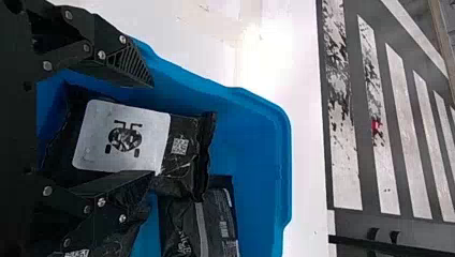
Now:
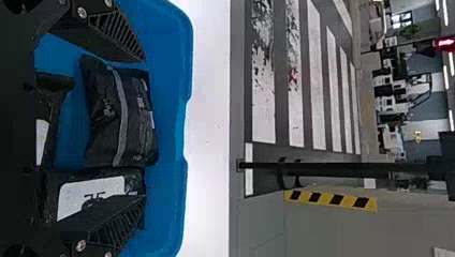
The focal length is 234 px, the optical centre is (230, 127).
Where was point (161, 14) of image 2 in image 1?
[252, 112]
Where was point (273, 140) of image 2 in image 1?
[359, 206]
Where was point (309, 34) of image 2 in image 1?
[392, 81]
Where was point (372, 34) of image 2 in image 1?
out of view
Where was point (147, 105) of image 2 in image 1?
[232, 231]
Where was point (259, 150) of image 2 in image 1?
[343, 219]
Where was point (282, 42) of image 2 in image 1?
[362, 93]
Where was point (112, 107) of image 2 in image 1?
[188, 242]
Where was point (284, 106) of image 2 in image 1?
[370, 164]
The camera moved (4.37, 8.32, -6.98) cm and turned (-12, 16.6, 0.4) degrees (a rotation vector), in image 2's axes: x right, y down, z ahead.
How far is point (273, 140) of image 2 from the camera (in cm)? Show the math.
In image 1: (359, 206)
Lens distortion: small
Without the rotation = (359, 206) rotated by (12, -16.6, -0.4) degrees = (278, 148)
Parallax in y = 148 − 140 = 8 px, too small to triangulate
Depth by eye ≈ 227.9 cm
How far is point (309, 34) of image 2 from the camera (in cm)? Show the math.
In image 1: (392, 81)
Lens distortion: small
Without the rotation = (392, 81) rotated by (12, -16.6, -0.4) degrees = (312, 37)
Parallax in x = 312 − 309 = 3 px, too small to triangulate
Depth by eye ≈ 345.2 cm
